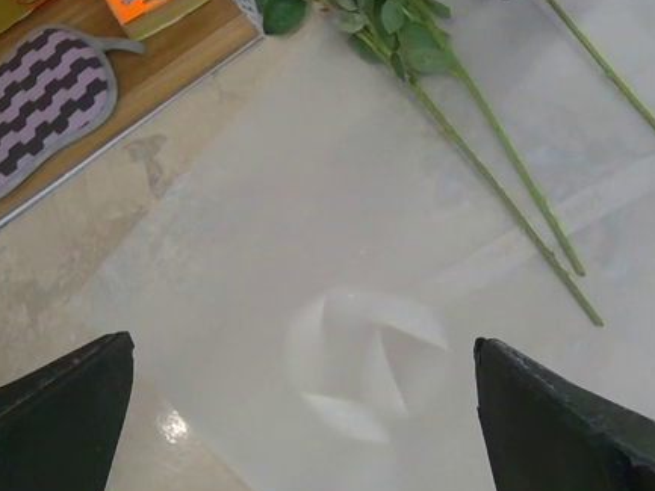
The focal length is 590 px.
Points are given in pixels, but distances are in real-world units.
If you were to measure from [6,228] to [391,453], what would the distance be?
0.335 m

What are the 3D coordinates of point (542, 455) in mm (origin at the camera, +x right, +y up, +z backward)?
(37, -37, -102)

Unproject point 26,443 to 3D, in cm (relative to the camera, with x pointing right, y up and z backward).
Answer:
(-5.0, -3.3, -9.6)

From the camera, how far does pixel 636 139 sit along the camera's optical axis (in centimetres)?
45.1

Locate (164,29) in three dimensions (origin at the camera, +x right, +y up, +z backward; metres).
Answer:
(-0.128, 0.169, -0.463)

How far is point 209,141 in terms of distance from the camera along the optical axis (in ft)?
1.514

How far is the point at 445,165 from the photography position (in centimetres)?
45.2

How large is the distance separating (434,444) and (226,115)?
0.293 m

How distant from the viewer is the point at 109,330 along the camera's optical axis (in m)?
0.437

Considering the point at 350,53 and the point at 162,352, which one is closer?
the point at 162,352

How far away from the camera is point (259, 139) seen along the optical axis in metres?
0.460

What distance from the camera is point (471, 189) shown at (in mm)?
448

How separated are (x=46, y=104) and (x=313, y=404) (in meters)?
0.295

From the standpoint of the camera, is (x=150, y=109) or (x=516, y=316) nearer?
(x=516, y=316)

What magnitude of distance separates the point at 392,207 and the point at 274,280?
10.4 cm

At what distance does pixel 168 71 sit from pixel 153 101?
0.027m

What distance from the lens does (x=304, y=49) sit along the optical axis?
0.473 metres

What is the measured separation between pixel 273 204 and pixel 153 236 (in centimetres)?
9.4

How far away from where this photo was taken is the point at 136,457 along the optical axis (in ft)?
1.377

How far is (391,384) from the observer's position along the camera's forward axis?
42.1 cm

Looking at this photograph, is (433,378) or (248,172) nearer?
(433,378)
